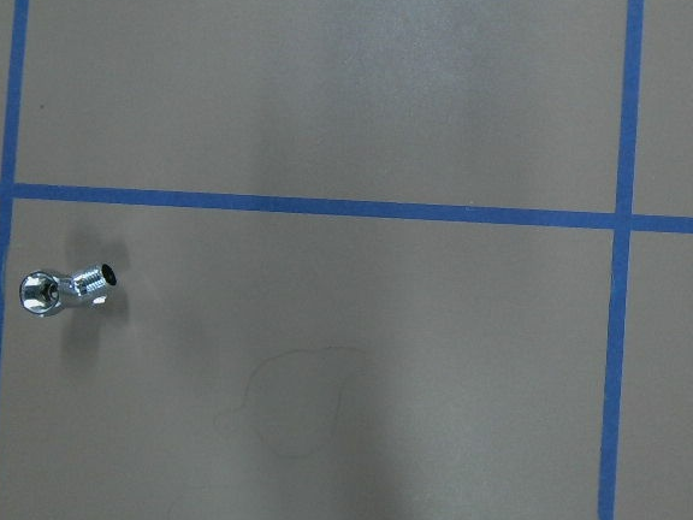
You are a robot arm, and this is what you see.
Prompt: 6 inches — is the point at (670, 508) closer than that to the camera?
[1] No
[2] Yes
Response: 1

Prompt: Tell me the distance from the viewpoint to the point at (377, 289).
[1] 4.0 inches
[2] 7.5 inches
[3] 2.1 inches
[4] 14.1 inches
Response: 4

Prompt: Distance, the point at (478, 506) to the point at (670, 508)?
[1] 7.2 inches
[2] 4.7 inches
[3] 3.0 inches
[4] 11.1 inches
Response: 2

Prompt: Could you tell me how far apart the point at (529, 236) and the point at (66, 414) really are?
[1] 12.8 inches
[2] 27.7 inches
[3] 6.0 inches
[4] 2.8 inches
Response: 1

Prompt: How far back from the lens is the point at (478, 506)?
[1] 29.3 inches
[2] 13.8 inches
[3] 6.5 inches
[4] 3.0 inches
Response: 2

